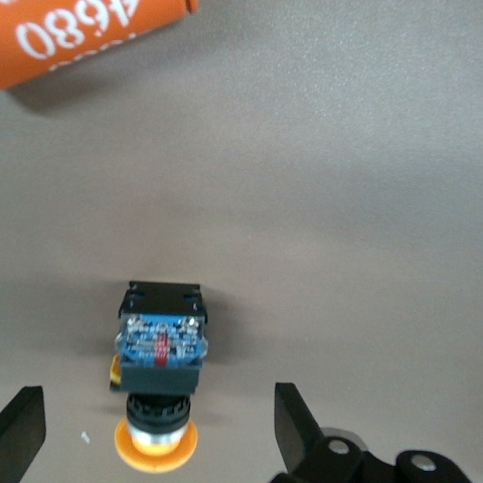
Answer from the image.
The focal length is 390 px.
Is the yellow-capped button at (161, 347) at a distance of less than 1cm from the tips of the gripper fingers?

no

